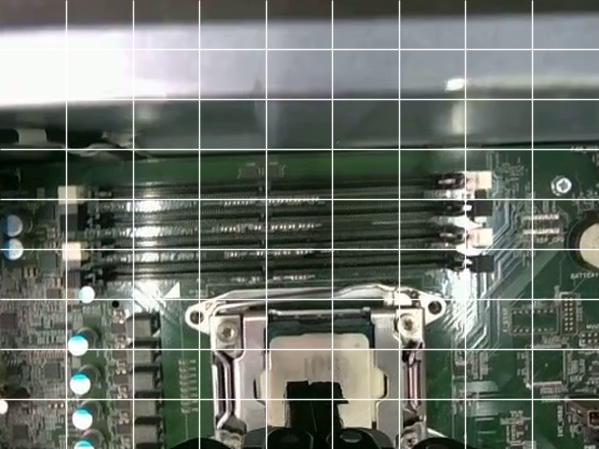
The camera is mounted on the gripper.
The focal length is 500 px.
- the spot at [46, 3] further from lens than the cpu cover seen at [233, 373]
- no
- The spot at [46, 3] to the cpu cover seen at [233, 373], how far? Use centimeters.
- 16.8cm
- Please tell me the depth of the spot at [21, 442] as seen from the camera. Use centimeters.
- 19.4cm
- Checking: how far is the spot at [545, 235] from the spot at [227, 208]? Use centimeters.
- 12.7cm
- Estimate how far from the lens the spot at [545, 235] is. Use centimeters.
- 20.1cm
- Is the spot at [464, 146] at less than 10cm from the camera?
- no
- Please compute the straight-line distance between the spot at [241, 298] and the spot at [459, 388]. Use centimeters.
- 9.5cm
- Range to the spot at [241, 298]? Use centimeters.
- 19.4cm
